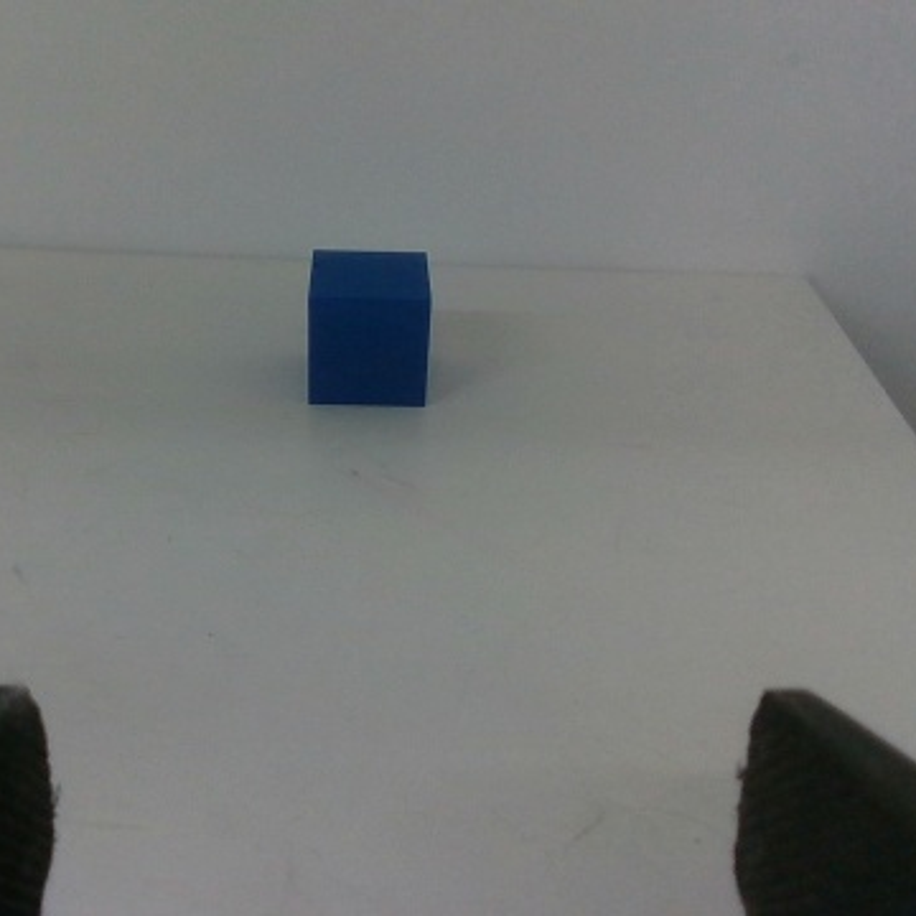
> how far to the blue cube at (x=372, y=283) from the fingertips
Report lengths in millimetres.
Distance is 374 mm.
